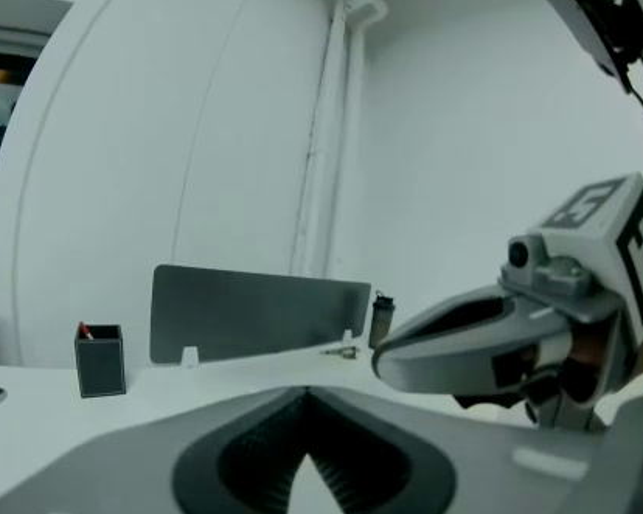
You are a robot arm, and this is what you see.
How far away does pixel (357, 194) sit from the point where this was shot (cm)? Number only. 125.4
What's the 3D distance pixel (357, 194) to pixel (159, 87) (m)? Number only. 1.012
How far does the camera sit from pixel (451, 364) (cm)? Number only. 9.6
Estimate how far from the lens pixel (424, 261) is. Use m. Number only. 1.054
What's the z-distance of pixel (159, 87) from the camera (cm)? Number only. 55.5
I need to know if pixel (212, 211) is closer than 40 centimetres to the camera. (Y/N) N
